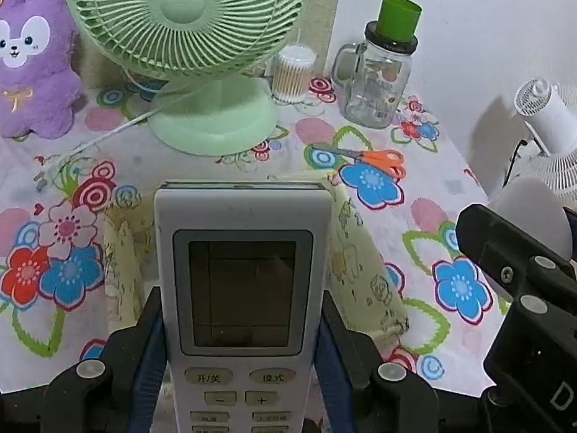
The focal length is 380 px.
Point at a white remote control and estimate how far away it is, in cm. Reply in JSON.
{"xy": [241, 250], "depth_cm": 9.3}
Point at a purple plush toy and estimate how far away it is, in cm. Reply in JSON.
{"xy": [31, 35], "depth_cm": 38.7}
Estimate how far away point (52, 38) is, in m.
0.399
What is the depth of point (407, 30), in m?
0.405
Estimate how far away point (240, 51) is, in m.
0.325
